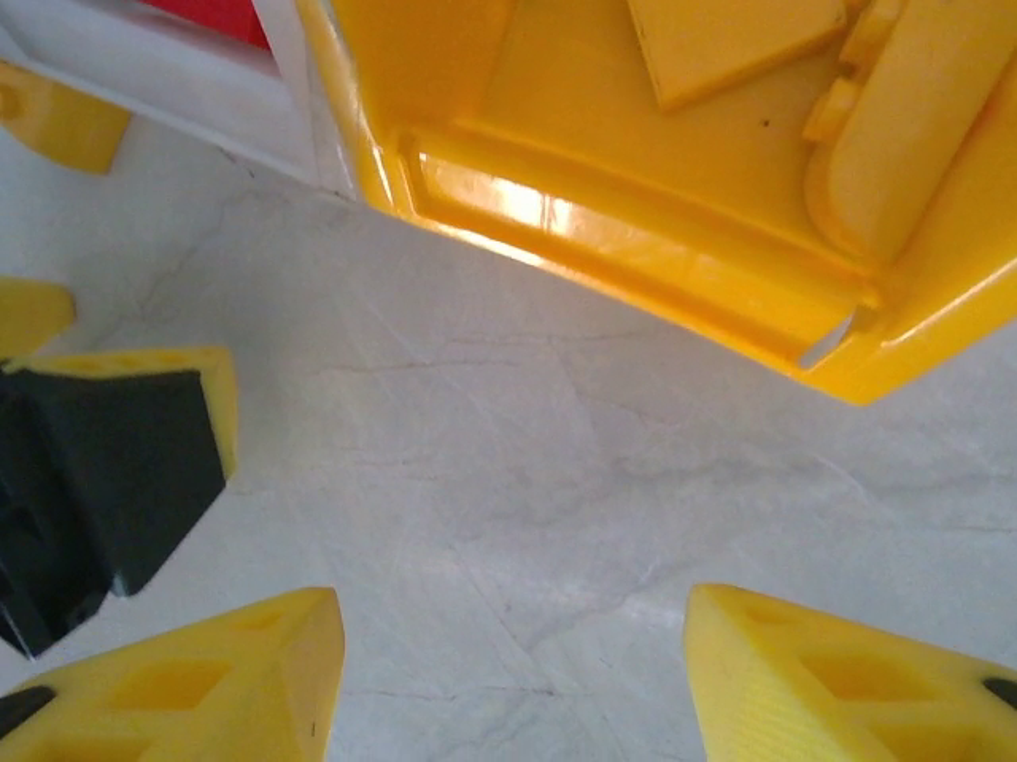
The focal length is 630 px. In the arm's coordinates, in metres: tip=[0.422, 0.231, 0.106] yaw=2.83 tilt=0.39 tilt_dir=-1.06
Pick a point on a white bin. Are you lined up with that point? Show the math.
White bin: pixel (174, 99)
Going straight down, the gripper lands at: (601, 446)
Error right in the picture: about -0.101 m
Error up in the picture: about 0.092 m
Picture right, in the arm's axes = (cos(yaw), sin(yaw)) = (cos(2.83), sin(2.83)) = (-0.952, 0.307)
Picture up, in the arm's axes = (-sin(yaw), cos(yaw)) = (-0.307, -0.952)
Move = error right * picture right + error up * picture up = -0.101 * (-0.952, 0.307) + 0.092 * (-0.307, -0.952) = (0.068, -0.119) m
New position = tip + move = (0.422, 0.231) + (0.068, -0.119) = (0.490, 0.112) m
Length of the move = sqrt(0.068^2 + (-0.119)^2) = 0.137 m
Lined up (within 0.02 m)? 0.137 >= 0.02, so no
